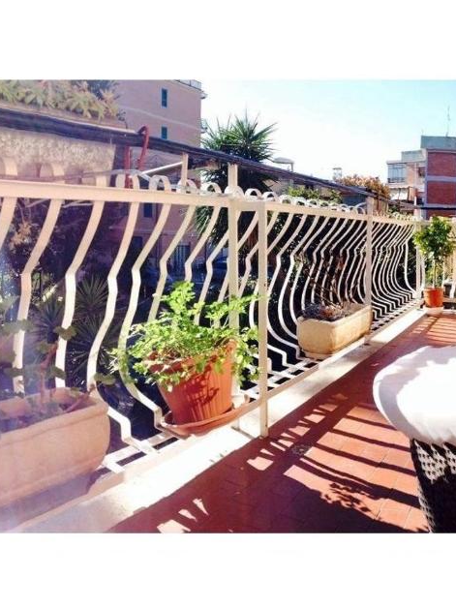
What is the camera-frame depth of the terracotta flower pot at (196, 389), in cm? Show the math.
Edges: (160, 392), (236, 345)
Actual span across the line of sight ≈ 31.6 cm
Span in the image = sqrt((236 - 160)^2 + (392 - 345)^2) = 89 px
Focal length ≈ 570 px
Depth = focal length * actual span / span in the image = 570 * 31.6 / 89 = 202.4 cm
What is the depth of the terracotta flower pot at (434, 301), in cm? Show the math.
Edges: (433, 286), (433, 315)
Actual span across the line of sight ≈ 31.4 cm
Span in the image = 315 - 286 = 29 px
Depth = focal length * actual span / span in the image = 570 * 31.4 / 29 = 617.2 cm
